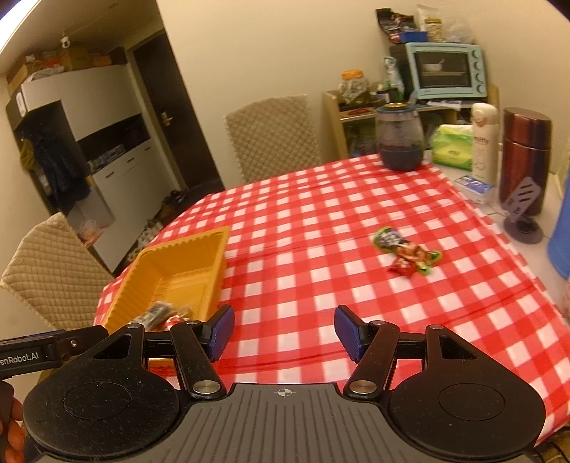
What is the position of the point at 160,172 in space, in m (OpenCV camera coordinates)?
(-1.544, -0.910, 2.979)

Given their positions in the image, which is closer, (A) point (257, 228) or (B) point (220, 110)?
(A) point (257, 228)

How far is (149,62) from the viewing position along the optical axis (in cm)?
240.4

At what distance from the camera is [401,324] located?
0.983 feet

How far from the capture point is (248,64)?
4.028 ft

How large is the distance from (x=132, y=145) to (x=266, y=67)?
2181 mm

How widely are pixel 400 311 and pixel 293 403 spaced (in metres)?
0.31

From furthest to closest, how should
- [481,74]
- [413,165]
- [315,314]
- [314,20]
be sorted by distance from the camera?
[314,20] → [481,74] → [413,165] → [315,314]

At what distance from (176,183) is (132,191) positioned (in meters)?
0.88

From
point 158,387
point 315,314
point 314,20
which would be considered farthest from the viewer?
point 314,20

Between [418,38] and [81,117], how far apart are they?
8.677ft

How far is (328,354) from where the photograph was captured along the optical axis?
0.30 m

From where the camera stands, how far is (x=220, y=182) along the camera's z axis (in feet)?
10.66

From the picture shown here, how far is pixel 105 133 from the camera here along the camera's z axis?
84.21 inches

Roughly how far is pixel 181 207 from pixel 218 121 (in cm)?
178.4

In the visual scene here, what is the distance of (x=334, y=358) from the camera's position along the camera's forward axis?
29.3 centimetres

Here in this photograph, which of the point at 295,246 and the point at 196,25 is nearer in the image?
the point at 295,246

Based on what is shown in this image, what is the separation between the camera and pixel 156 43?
2.26 meters

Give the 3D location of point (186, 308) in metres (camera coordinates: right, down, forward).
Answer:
(-0.164, 0.106, 0.418)

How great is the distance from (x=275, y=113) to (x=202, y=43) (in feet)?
2.16

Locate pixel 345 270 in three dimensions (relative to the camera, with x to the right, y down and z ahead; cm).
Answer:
(9.5, 3.9, 40.6)

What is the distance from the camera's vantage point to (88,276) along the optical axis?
0.90 m

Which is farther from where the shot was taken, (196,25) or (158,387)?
(196,25)
